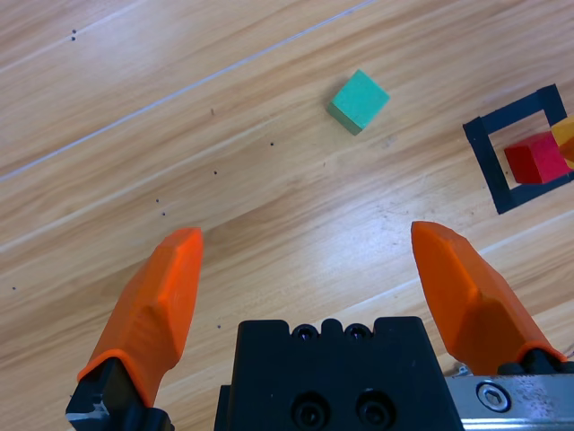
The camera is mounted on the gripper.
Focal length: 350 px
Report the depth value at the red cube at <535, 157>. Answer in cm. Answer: 32.5
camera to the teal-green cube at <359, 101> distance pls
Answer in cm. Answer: 32.6
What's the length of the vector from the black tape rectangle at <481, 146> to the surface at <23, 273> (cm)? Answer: 51.2
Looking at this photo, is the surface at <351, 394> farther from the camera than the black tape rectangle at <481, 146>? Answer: No.
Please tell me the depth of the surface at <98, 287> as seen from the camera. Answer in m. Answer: 0.385
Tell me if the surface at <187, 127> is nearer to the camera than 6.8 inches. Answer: No.
